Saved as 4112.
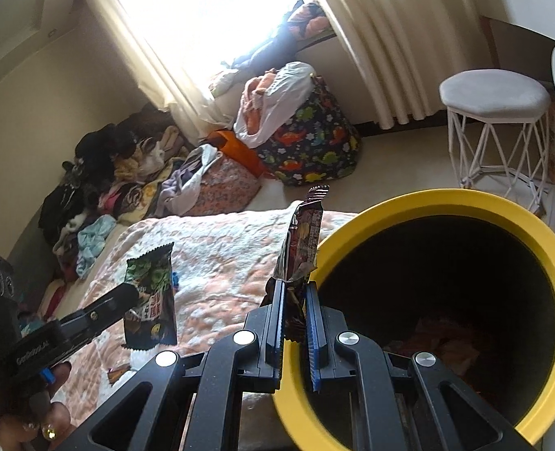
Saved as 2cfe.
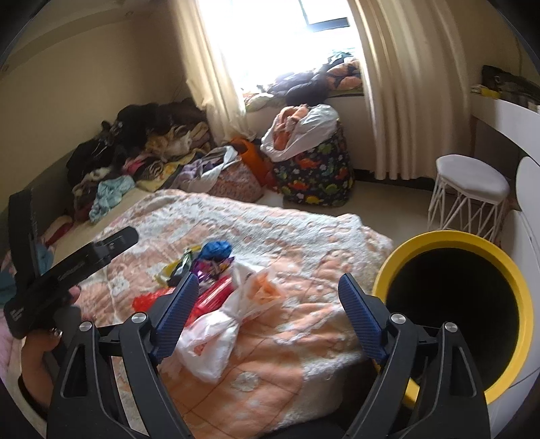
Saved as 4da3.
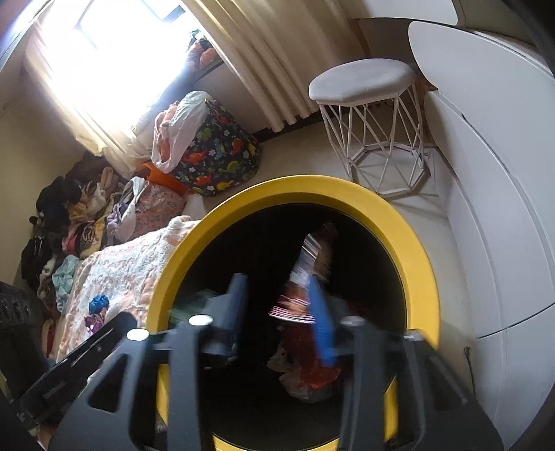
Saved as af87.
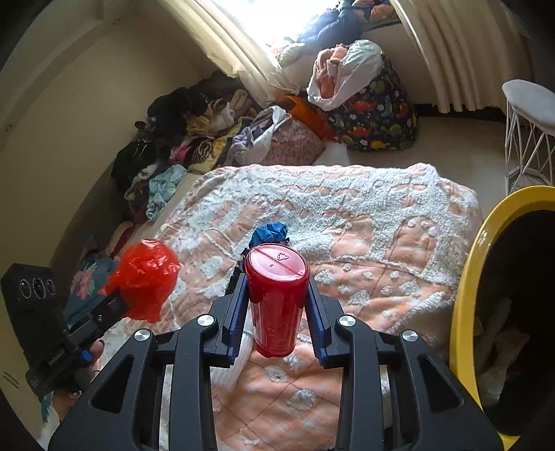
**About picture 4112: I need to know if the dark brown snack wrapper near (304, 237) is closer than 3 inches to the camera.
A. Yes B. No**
B

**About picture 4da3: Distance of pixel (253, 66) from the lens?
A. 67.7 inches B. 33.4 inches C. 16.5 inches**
B

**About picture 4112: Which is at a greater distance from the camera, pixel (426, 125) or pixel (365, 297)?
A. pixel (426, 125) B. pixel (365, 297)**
A

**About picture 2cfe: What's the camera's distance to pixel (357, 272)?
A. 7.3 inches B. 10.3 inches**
B

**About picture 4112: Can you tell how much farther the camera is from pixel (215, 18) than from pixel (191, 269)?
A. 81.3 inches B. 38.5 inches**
B

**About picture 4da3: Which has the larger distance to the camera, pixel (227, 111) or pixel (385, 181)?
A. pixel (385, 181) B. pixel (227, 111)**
B

